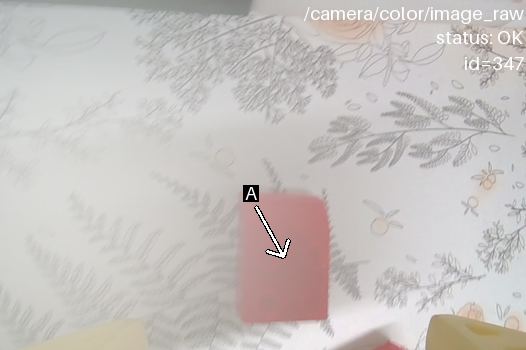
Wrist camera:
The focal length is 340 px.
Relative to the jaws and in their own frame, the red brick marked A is 0.0 inches left, 0.2 inches up and 1.2 inches forward.
